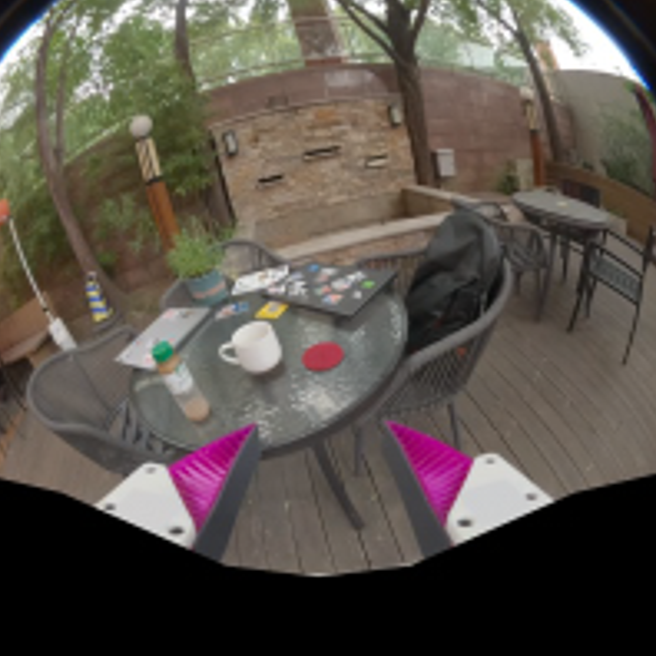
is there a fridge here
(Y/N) N
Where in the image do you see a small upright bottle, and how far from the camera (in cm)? (187, 382), 48.1 cm
